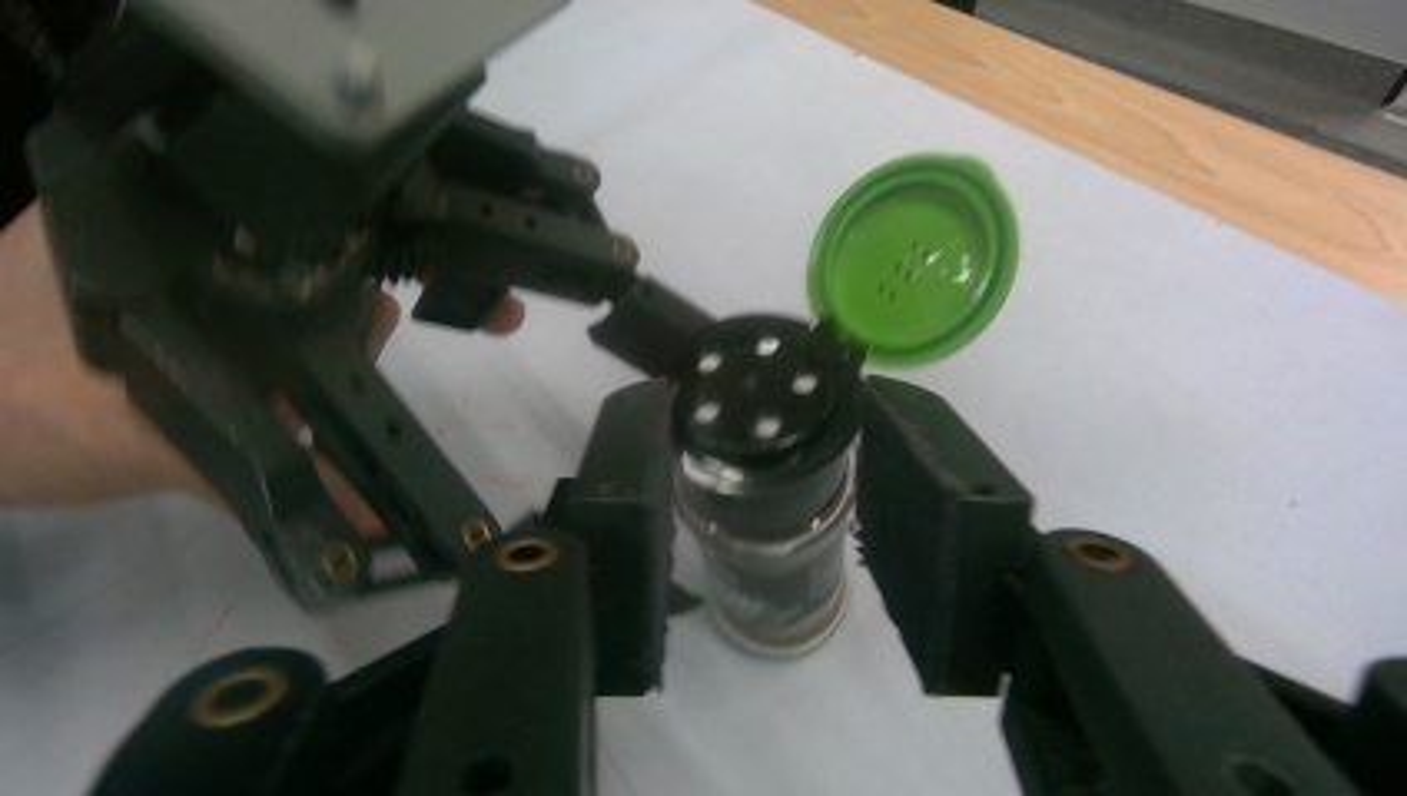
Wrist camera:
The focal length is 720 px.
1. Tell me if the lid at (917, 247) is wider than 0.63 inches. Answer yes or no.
yes
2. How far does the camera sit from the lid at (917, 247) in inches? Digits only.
5.2
